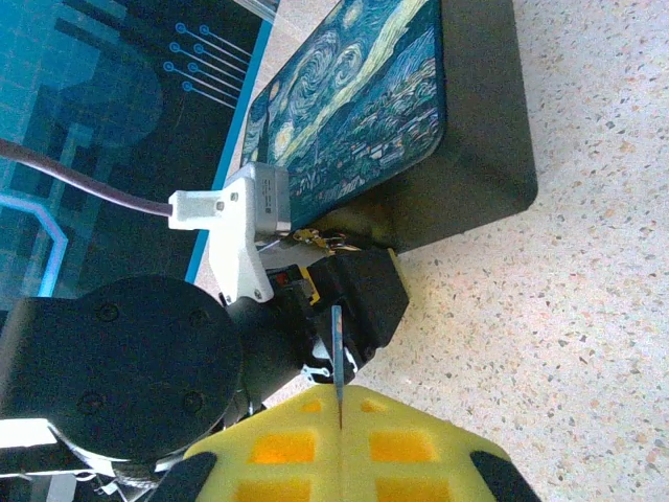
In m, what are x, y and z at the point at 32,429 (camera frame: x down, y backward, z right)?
(0.049, -0.114, -0.085)

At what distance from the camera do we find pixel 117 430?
0.12m

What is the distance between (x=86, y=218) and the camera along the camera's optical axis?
2.291ft

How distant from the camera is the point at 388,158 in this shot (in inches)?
8.16

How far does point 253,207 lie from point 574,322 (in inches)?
6.77

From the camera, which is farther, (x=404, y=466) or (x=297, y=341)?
(x=297, y=341)

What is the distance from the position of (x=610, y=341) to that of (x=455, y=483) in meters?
0.17

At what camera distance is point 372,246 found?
11.53 inches

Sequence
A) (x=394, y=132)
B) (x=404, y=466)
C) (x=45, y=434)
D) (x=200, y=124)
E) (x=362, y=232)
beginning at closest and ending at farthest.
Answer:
(x=404, y=466) → (x=45, y=434) → (x=394, y=132) → (x=362, y=232) → (x=200, y=124)

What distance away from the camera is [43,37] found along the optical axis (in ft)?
2.08

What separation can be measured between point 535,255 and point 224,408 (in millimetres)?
178

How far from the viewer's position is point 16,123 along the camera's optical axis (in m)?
0.63

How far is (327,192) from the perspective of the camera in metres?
0.25

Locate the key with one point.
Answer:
(337, 346)

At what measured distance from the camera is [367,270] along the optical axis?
234mm

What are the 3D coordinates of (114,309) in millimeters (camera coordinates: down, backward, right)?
(17, -129, -71)

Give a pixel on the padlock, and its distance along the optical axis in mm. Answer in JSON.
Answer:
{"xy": [316, 238], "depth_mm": 276}

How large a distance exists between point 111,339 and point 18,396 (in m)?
0.03

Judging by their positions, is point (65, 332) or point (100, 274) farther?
point (100, 274)
